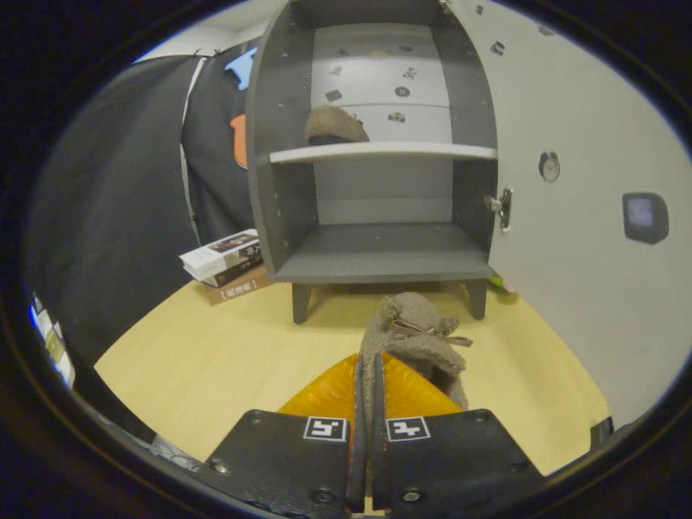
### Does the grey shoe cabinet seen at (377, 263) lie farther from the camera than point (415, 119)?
Nope

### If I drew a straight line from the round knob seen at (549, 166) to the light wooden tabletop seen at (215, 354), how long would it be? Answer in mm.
579 mm

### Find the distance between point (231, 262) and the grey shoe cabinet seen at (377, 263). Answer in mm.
385 mm

